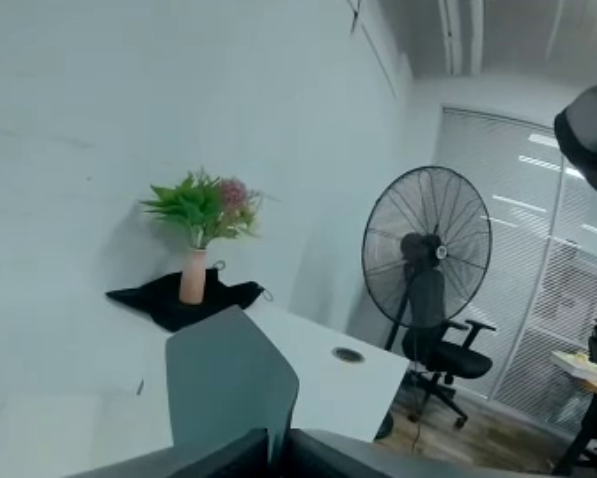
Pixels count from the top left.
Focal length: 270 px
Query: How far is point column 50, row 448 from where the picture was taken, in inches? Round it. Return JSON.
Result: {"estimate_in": 5}
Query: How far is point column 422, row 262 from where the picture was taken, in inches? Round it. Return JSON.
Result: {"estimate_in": 48}
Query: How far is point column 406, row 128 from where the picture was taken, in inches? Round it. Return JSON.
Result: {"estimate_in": 92}
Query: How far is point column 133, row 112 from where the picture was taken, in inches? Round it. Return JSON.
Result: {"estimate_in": 19}
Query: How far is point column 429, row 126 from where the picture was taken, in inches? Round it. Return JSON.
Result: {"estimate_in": 88}
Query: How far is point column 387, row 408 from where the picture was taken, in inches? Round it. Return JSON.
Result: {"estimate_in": 13}
